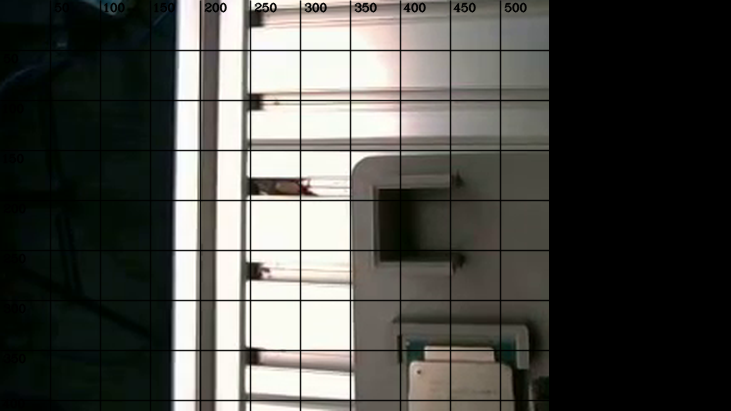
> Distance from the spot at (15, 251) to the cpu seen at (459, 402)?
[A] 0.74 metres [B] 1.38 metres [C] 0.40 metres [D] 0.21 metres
B
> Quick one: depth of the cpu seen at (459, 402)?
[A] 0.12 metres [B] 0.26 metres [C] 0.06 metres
B
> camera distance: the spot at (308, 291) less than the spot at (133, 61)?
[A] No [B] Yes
B
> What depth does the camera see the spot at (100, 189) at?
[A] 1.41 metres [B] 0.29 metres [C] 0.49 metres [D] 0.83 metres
A
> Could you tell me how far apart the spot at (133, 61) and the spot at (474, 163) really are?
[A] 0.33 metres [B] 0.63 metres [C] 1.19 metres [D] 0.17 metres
C
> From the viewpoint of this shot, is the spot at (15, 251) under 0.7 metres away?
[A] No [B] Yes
A
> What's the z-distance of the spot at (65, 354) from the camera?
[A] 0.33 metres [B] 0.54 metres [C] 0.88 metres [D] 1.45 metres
D
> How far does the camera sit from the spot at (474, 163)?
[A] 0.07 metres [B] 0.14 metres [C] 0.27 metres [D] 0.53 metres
C
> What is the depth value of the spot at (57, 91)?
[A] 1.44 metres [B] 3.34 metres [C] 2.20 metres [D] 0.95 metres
A
